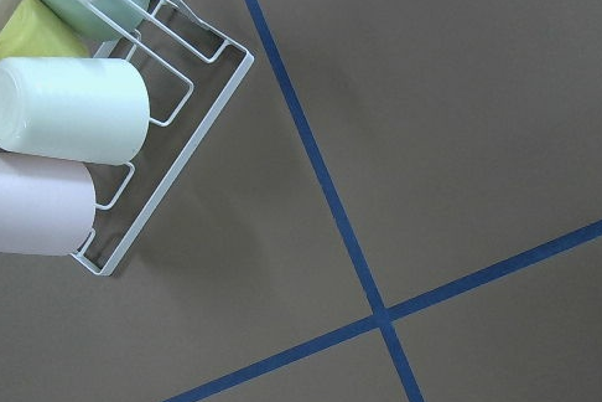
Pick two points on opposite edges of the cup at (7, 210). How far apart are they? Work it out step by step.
True span ~ 6.4 cm
Edges: (5, 252), (12, 154)
Span in the image = sqrt((12 - 5)**2 + (252 - 154)**2) = 98 px
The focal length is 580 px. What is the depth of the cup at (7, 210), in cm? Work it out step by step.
Distance = focal length * true span / span in the image = 580 * 6.4 / 98 = 37.9 cm
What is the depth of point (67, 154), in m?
0.38
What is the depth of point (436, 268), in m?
0.42
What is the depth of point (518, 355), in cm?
39.5
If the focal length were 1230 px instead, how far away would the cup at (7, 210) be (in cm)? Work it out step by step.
Distance = focal length * true span / span in the image = 1230 * 6.4 / 98 = 80.3 cm
